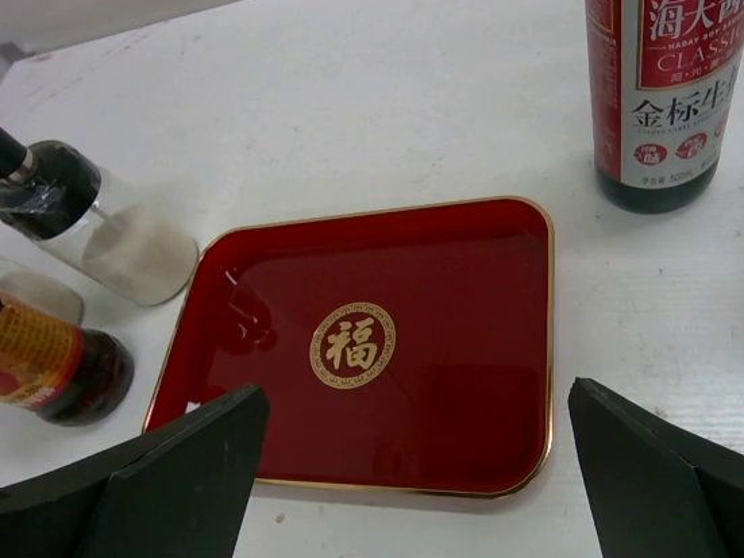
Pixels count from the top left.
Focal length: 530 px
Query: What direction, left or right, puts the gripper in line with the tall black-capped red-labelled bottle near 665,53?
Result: The tall black-capped red-labelled bottle near 665,53? right.
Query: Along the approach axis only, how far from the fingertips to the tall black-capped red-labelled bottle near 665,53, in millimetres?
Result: Looks like 129 mm.
